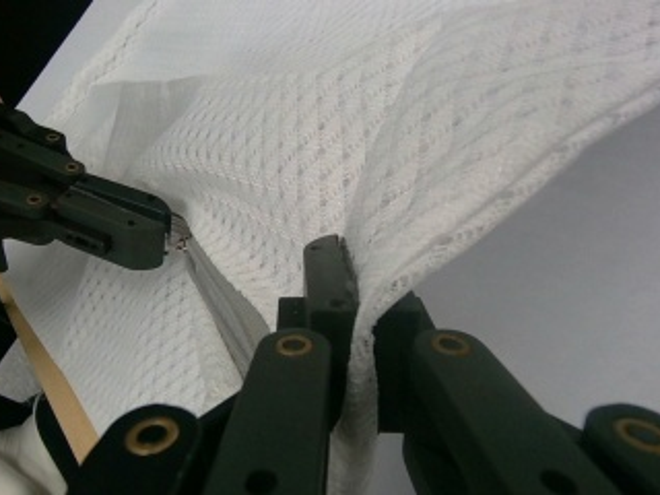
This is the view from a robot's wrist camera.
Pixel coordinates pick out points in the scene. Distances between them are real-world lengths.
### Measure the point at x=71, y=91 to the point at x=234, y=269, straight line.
Around 27.1 centimetres

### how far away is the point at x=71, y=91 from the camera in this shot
Around 34.1 centimetres

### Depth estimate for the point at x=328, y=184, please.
Around 15.8 centimetres

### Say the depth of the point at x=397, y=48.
Around 17.7 centimetres

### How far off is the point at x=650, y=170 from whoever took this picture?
Around 12.4 centimetres

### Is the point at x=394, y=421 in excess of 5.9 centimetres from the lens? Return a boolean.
True

